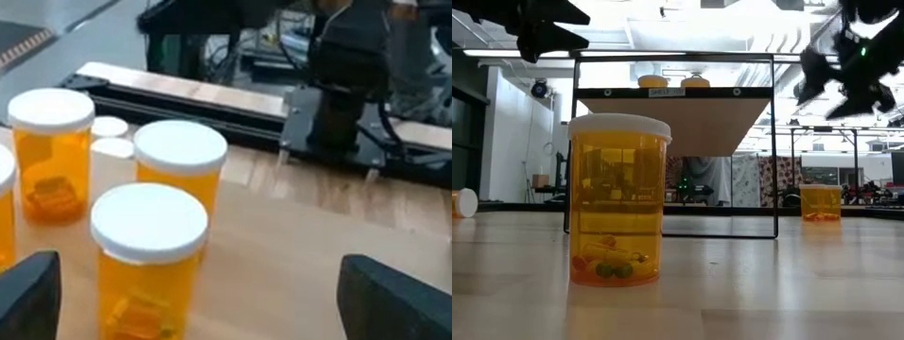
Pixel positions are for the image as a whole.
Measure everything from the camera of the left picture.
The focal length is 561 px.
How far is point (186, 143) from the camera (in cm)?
27.1
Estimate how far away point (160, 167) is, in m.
0.258
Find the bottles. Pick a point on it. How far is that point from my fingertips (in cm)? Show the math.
Where the fingertips would meet: pixel (211, 282), depth ≈ 11.0 cm
Bottles: pixel (148, 270), depth ≈ 20.4 cm
Forward = object depth - fingertip depth = 20.4 - 11.0 = 9.4 cm
Right of the fingertips ≈ -1.4 cm
Down from the fingertips ≈ 1.2 cm
Total distance = √(forward² + right² + down²) = √(9.4² + (-1.4)² + 1.2²) = 9.6 cm
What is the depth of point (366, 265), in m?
0.097
